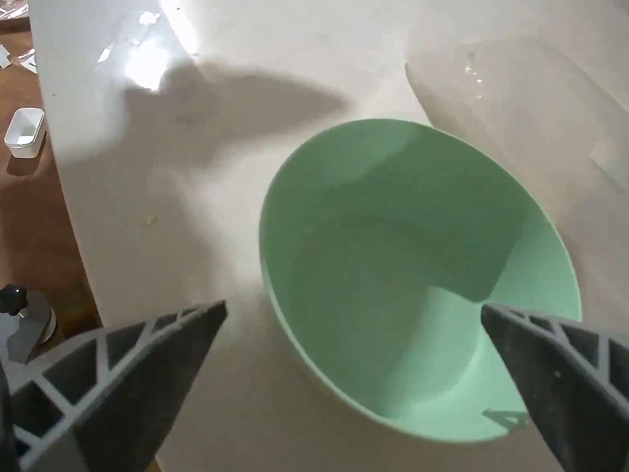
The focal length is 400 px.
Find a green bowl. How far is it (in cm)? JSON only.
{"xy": [393, 229], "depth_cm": 18.7}
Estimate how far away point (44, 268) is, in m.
0.89
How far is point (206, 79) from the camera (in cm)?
20.9
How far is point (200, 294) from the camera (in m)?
0.14
